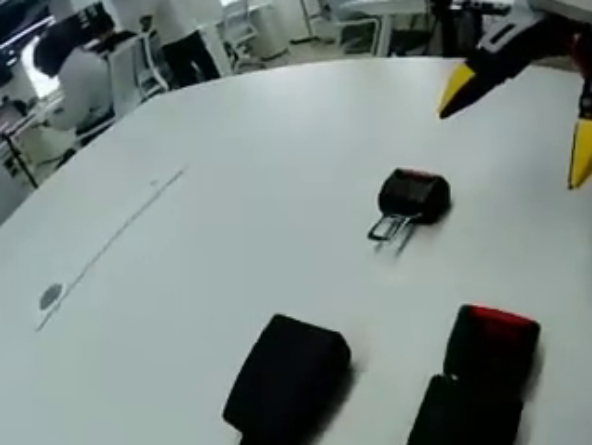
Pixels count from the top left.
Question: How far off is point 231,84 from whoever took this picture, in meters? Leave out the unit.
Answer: 0.828

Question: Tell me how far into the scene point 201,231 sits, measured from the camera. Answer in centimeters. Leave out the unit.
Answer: 39.1

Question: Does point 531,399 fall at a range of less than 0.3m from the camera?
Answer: Yes.

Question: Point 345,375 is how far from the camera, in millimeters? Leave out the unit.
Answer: 225

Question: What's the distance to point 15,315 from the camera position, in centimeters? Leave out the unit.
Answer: 40.0

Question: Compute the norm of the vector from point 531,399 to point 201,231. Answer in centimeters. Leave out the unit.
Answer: 32.5

